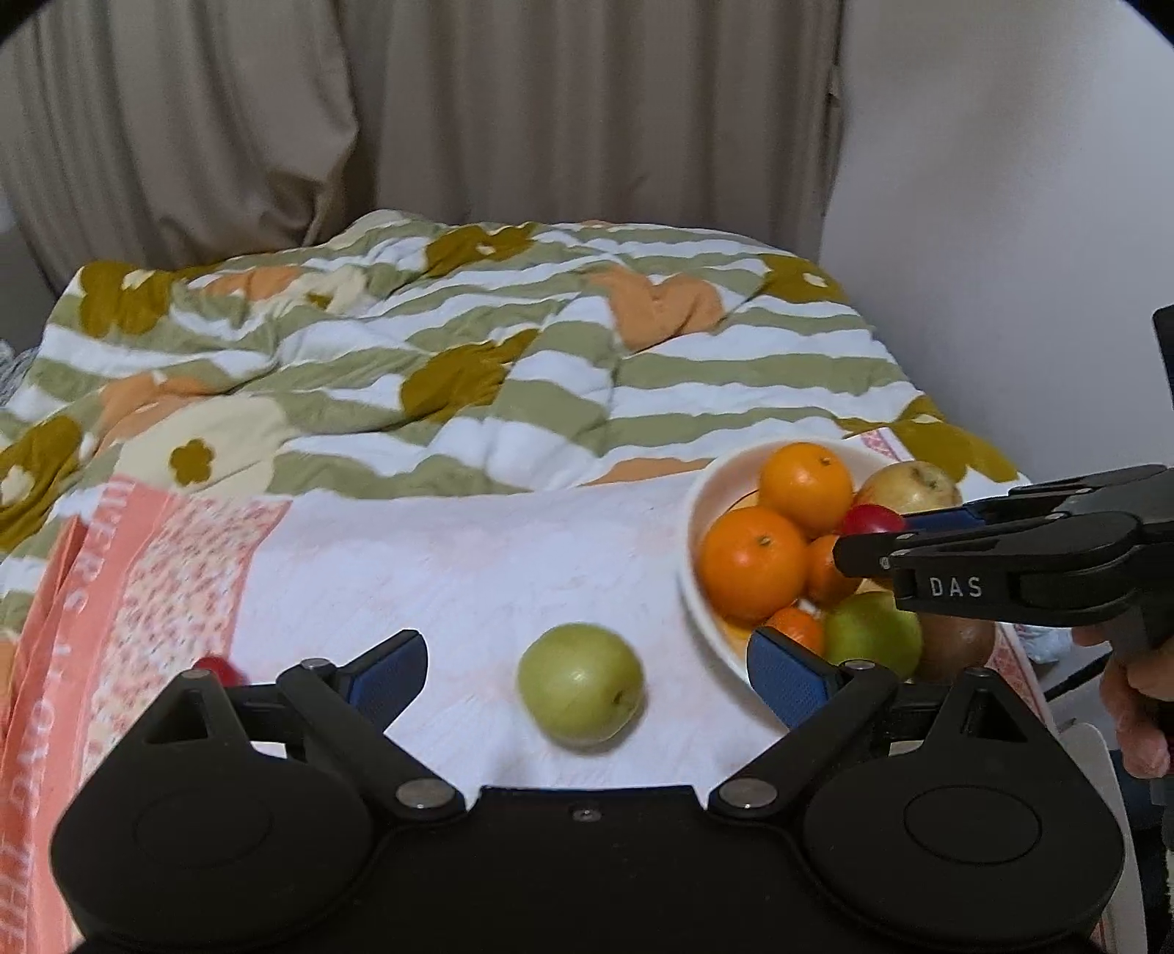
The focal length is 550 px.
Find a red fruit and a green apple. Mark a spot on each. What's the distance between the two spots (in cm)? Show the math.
Red fruit: pixel (866, 518), depth ≈ 22.6 cm
Green apple: pixel (580, 680), depth ≈ 21.7 cm
Difference in the image plane ≈ 14.5 cm
Depth difference = 22.6 - 21.7 = 0.9 cm
Straight-line distance = sqrt(difference in the image plane^2 + depth difference^2) = sqrt(14.5^2 + 0.9^2) = 14.5 cm
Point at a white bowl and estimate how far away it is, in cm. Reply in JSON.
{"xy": [731, 475], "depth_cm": 32.2}
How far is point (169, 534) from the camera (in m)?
0.318
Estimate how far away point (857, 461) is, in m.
0.332
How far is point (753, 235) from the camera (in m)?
1.302
